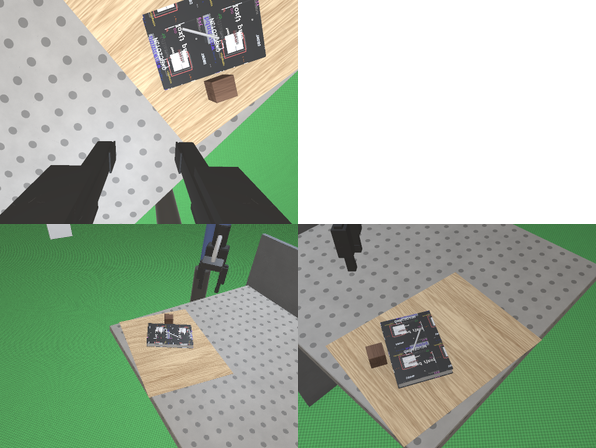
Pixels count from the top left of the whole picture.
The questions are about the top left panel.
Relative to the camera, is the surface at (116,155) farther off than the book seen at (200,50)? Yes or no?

yes

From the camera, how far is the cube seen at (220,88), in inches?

10.2 in

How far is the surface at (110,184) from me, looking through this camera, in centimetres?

33.4 cm

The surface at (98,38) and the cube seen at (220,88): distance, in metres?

0.216 m

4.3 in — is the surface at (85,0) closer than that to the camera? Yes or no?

no

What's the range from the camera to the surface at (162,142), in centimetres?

31.6 cm

